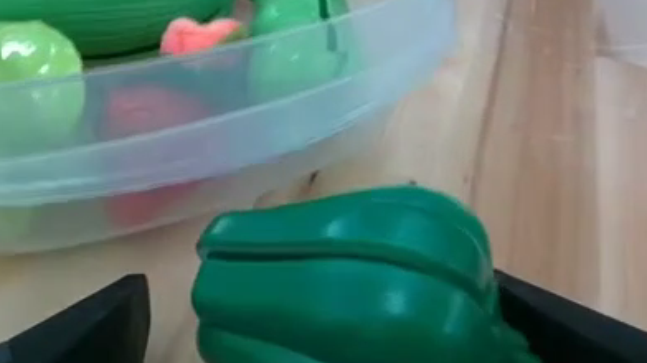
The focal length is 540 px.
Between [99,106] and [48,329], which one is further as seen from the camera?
[99,106]

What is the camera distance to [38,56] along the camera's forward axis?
116 millimetres

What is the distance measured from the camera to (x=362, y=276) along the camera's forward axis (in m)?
0.08

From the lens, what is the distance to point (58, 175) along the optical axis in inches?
3.66

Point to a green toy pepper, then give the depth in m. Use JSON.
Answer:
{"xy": [344, 330], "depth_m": 0.080}

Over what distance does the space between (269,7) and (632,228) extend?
11.7cm

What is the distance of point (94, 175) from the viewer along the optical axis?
9.5cm

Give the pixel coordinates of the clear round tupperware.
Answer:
(104, 147)

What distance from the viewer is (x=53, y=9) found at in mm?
138

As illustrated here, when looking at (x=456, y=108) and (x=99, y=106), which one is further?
(x=456, y=108)

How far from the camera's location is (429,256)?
8.2 centimetres

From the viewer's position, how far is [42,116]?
0.10 meters

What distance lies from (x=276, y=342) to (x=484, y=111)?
127mm

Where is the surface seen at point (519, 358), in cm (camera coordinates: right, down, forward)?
(3.0, 2.8, 8.6)

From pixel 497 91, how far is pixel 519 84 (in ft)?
0.04

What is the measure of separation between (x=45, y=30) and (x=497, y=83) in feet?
0.49

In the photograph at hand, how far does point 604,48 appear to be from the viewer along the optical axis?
0.742 ft

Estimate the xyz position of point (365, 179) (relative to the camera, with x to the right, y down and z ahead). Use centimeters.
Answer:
(1.2, -0.1, 15.7)
